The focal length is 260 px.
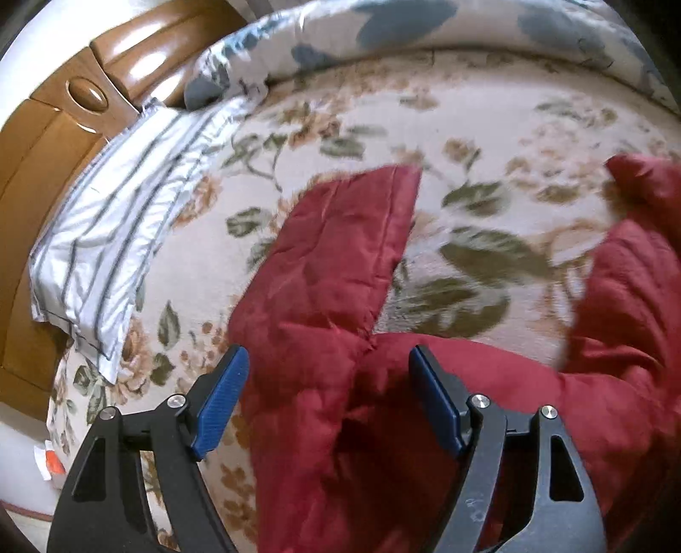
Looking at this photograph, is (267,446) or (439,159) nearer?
(267,446)

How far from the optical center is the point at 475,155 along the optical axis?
207 mm

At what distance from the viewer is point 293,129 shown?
0.354 m

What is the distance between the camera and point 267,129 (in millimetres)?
396

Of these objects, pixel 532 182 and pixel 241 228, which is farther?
pixel 241 228

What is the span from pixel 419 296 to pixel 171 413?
162mm

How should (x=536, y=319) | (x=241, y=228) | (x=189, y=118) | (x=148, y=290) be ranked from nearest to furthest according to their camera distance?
(x=536, y=319), (x=241, y=228), (x=148, y=290), (x=189, y=118)

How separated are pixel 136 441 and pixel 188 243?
0.320 metres

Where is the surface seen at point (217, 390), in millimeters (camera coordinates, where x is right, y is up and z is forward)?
(-37, -38, 78)

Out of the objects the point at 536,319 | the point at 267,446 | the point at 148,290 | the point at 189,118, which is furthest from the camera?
the point at 189,118

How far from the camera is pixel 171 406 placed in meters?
0.065

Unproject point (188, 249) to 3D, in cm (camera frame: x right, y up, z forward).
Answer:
(-18.9, 3.9, 32.0)

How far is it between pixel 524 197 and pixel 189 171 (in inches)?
20.23

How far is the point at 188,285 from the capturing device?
286 mm

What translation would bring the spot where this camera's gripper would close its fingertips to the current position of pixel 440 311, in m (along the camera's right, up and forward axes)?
(0.077, 0.012, 0.035)

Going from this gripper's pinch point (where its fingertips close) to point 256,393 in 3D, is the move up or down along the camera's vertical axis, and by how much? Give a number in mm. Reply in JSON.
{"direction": "down", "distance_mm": 19}

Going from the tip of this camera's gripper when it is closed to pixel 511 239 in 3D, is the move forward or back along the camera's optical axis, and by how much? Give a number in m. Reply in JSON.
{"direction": "forward", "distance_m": 0.033}

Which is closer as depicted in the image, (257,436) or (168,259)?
(257,436)

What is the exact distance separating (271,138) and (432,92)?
255mm

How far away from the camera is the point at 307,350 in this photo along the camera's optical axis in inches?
4.10

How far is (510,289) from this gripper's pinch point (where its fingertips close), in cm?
13.2

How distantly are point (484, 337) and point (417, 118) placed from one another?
0.259 metres

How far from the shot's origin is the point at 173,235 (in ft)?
1.182

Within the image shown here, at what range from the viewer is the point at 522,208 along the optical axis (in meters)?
0.168

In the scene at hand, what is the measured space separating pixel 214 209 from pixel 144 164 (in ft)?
1.159

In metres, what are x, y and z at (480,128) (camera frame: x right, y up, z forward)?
(0.170, 0.166, 0.219)

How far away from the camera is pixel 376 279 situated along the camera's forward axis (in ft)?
0.378
